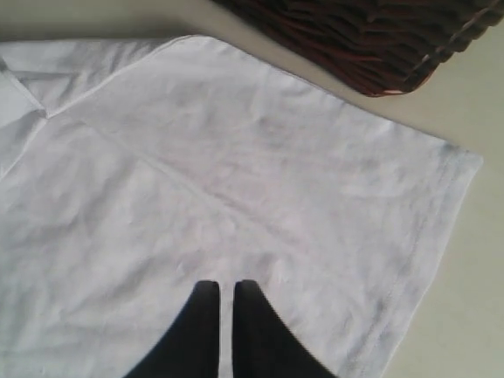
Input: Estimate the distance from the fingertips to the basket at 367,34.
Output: 191 millimetres, roughly.
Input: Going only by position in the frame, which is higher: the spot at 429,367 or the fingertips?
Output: In the frame, the fingertips appear higher than the spot at 429,367.
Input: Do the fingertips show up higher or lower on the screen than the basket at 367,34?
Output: The fingertips are lower in the picture.
